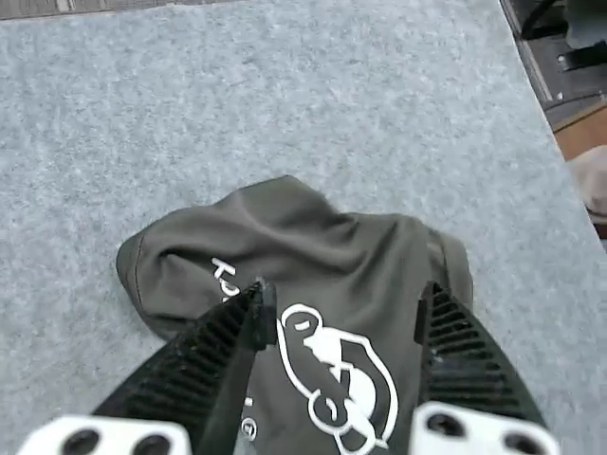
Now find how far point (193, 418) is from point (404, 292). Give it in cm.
That's roughly 25.0 centimetres.
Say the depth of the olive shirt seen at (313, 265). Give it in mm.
The olive shirt seen at (313, 265) sits about 300 millimetres away.
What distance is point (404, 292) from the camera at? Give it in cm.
Around 31.0 centimetres.
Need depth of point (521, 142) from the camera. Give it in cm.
Somewhere near 37.5 centimetres.
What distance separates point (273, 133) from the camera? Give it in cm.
I'd estimate 32.7 centimetres.
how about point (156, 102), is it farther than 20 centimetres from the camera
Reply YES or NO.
YES
